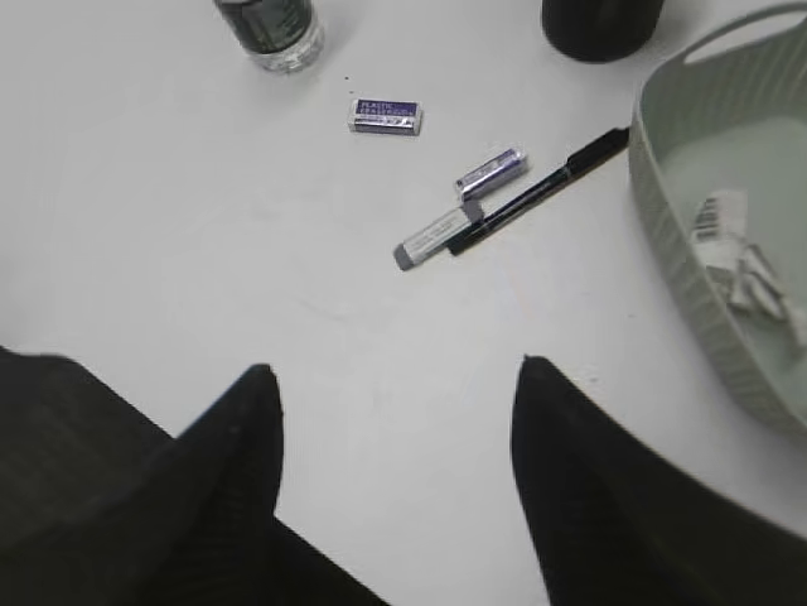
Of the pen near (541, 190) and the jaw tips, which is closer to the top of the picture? the pen near (541, 190)
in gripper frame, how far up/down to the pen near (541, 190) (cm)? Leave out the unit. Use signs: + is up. -3.4
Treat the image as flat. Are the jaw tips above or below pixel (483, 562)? above
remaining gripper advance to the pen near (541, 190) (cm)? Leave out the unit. 27.1
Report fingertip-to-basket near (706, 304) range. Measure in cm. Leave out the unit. 22.7
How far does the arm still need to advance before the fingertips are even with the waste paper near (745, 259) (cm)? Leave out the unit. 20.8
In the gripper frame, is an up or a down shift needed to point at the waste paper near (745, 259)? down
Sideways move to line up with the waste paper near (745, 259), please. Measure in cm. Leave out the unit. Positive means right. +19.1
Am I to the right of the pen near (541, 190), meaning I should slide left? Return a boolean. false
